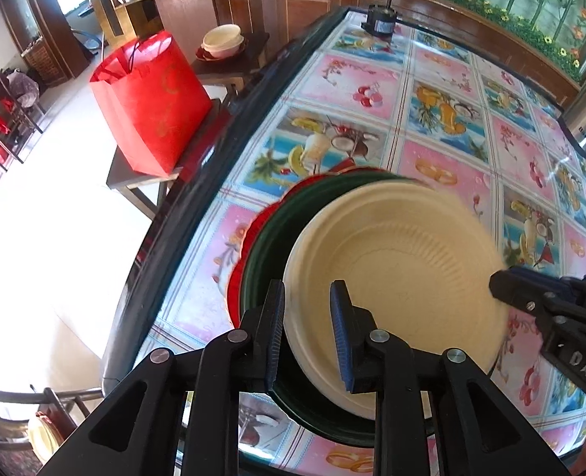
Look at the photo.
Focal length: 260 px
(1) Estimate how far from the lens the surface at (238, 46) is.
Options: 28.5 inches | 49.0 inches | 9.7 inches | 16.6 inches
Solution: 28.5 inches
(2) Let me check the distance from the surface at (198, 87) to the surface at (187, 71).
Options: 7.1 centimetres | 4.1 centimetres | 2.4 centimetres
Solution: 7.1 centimetres
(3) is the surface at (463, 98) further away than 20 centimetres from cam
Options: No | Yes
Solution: Yes
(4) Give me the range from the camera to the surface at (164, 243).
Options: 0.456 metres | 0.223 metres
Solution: 0.223 metres
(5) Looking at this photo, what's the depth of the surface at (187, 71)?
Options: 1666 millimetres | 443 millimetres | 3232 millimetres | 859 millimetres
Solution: 443 millimetres
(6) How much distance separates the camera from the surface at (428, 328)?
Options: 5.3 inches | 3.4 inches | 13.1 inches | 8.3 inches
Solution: 5.3 inches
